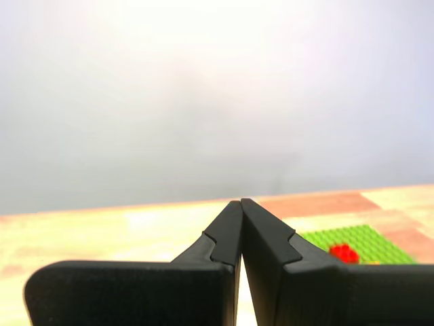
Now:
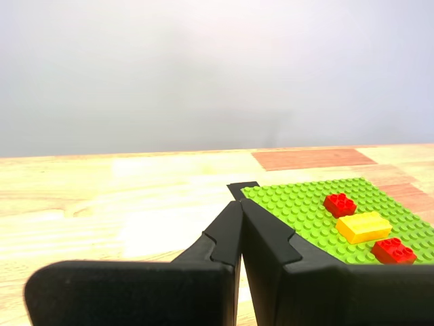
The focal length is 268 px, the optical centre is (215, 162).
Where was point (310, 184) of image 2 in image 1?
[314, 233]
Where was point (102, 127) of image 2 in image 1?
[116, 174]
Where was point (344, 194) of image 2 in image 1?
[346, 244]
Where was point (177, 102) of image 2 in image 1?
[187, 149]
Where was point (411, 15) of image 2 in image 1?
[405, 61]
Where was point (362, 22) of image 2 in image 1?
[359, 69]
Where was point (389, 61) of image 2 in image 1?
[389, 102]
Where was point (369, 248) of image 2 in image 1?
hidden
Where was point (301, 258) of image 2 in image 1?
on the gripper
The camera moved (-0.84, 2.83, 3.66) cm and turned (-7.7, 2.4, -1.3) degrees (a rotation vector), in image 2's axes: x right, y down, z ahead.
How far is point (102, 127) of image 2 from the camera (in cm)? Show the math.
Match in image 1: (116, 174)
Lens distortion: small
Without the rotation = (116, 174) rotated by (7.7, -2.4, 1.3) degrees = (103, 135)
Shift in y = 135 - 127 = 8 px, too small to triangulate
Depth ~ 93.3 cm
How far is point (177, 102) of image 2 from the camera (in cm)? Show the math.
Match in image 1: (187, 149)
Lens distortion: small
Without the rotation = (187, 149) rotated by (7.7, -2.4, 1.3) degrees = (176, 111)
Shift in y = 111 - 102 = 9 px, too small to triangulate
Depth ~ 98.1 cm
